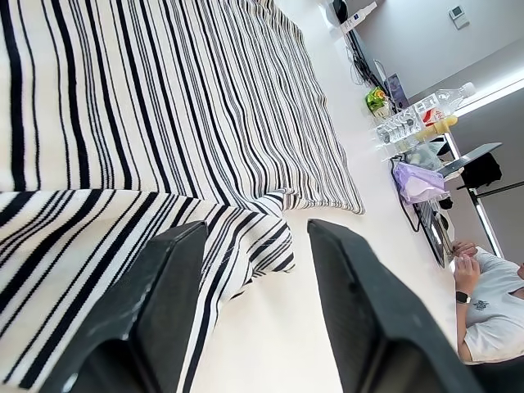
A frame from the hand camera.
Check whether the purple bag at pixel <421, 184> measures more than 20 cm from side to side. Return a boolean.
False
Length of the straight line joining the purple bag at pixel <421, 184> and the cloth at pixel <153, 116>?
66.3 cm
Which is farther from the spot the photo was taken from, the T-shirt at pixel <494, 339> or the purple bag at pixel <421, 184>?
The T-shirt
